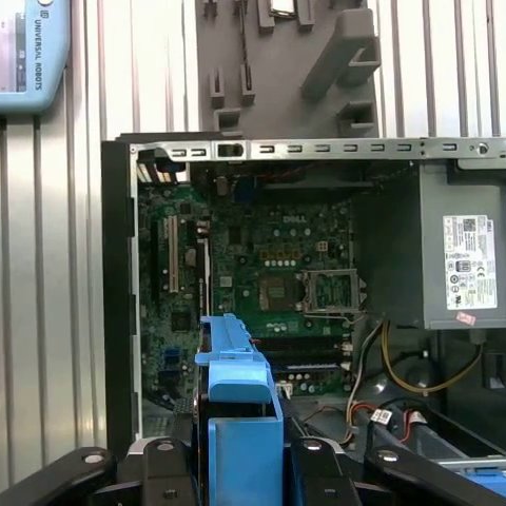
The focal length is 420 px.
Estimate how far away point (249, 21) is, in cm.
49.6
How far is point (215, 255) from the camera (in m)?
0.48
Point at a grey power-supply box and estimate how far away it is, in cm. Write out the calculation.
Position in the image: (460, 253)
Opposite edges: (436, 162), (439, 329)
Apparent size = sqrt((439 - 436)^2 + (329 - 162)^2) = 167 px
Actual size ≈ 13.7 cm
Distance = focal length * actual size / apparent size = 420 * 13.7 / 167 = 34.5 cm
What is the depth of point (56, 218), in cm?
49.5
